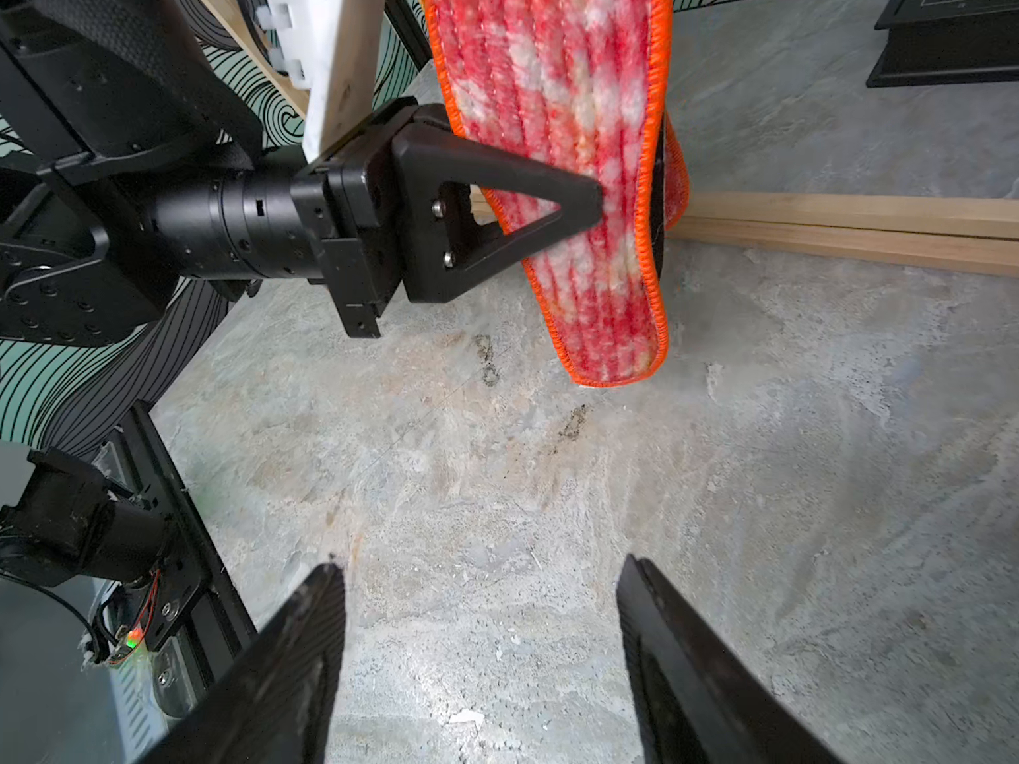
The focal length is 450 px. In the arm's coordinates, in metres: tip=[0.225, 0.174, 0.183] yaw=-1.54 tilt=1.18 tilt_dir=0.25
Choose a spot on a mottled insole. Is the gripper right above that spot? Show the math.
Mottled insole: at (568, 74)
Going straight down, the gripper lands at: (646, 685)
Error right in the image ~ 0.047 m, after correcting for the viewing angle (in raw pixels, the point is left of the landing spot)
Error up in the image ~ 0.144 m
Image right, in the arm's axes = (cos(yaw), sin(yaw)) = (cos(-1.54), sin(-1.54)) = (0.031, -1.000)
Image up, in the arm's axes = (-sin(yaw), cos(yaw)) = (1.000, 0.031)
Move = error right * image right + error up * image up = 0.047 * (0.031, -1.000) + 0.144 * (1.000, 0.031) = (0.145, -0.043) m
Goal = tip + move = (0.225, 0.174) + (0.145, -0.043) = (0.370, 0.131) m
Distance to move = sqrt(0.145**2 + (-0.043)**2) = 0.151 m
Lined up (within 0.02 m)? 0.151 >= 0.02, so no
